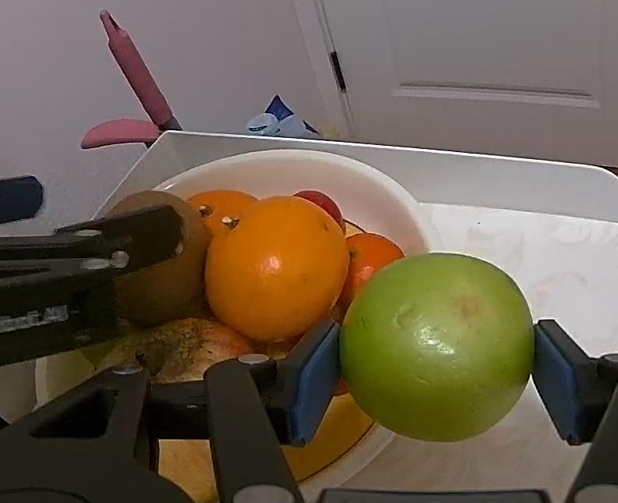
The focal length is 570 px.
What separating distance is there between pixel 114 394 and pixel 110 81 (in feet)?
2.922

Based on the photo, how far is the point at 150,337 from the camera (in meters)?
0.213

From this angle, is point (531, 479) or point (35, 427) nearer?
point (35, 427)

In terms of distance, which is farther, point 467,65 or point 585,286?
point 467,65

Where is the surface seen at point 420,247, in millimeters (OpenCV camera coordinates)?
(49, -2, 252)

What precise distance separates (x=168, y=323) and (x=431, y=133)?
1305 millimetres

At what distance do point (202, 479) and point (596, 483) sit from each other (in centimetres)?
15.1

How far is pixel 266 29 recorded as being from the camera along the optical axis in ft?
3.979

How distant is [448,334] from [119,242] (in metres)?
0.101

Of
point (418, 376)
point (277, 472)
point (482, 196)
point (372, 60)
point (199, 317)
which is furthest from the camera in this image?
point (372, 60)

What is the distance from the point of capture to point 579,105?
1.165 meters

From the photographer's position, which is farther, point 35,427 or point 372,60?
point 372,60

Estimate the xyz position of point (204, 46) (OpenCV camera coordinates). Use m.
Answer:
(-0.212, -0.385, 1.062)

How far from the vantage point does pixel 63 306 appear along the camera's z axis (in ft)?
0.444

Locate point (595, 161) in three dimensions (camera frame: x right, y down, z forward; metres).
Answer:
(0.686, -0.212, 1.267)

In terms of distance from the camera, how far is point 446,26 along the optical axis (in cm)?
116.8

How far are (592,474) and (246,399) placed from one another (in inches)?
2.00

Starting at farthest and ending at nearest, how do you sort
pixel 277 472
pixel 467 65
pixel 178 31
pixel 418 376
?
pixel 467 65
pixel 178 31
pixel 418 376
pixel 277 472

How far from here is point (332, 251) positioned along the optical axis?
0.221 meters

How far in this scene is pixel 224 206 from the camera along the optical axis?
0.276 metres

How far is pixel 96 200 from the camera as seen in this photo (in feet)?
2.954

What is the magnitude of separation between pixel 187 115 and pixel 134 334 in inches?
35.48

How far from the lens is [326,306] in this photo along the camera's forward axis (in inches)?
8.83
